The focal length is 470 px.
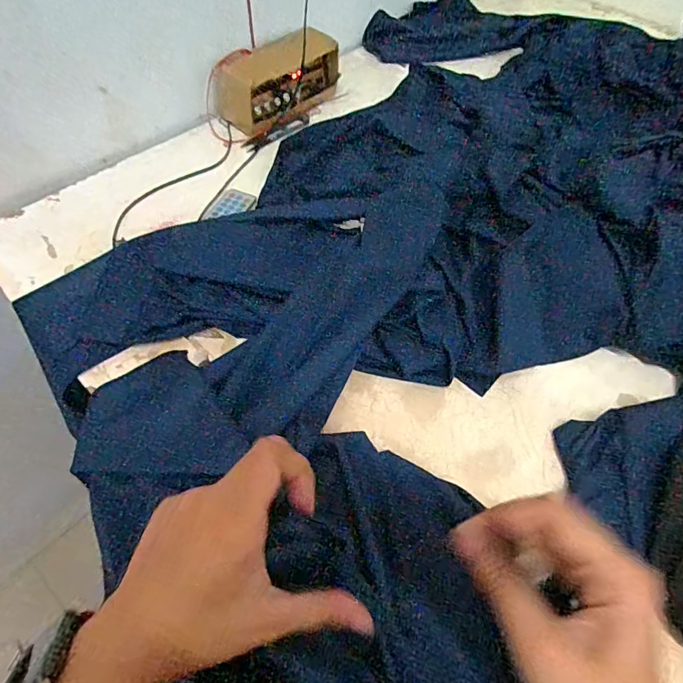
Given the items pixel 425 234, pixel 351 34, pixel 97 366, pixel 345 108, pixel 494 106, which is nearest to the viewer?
pixel 97 366

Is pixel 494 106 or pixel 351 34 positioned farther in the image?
pixel 351 34

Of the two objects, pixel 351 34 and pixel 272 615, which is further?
pixel 351 34

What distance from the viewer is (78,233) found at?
1.853 feet

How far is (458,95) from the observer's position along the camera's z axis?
0.697 metres

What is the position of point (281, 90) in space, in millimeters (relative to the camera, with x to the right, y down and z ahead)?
(-85, -357, 671)

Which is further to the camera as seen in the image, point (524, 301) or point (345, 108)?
point (345, 108)

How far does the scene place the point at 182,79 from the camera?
64.1 centimetres

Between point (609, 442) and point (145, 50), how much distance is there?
68.5 cm

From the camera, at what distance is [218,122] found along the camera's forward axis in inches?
26.85

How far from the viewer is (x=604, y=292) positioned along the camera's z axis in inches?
18.78

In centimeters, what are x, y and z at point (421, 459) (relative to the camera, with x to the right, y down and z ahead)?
(7.2, 10.6, 42.5)

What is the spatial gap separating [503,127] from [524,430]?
413mm

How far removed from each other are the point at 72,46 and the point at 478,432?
0.617 m

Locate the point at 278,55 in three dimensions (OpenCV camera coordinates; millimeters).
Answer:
(-87, -394, 652)

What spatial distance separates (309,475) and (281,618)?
0.072 meters

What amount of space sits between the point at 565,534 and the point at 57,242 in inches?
23.24

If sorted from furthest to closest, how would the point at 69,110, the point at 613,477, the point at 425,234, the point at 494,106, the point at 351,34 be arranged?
the point at 351,34 → the point at 494,106 → the point at 69,110 → the point at 425,234 → the point at 613,477

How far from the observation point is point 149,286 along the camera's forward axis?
0.489 meters

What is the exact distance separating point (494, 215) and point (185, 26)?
0.459 metres

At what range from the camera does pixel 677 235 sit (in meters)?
0.506

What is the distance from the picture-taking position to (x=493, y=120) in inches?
25.28

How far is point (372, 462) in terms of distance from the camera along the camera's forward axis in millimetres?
391
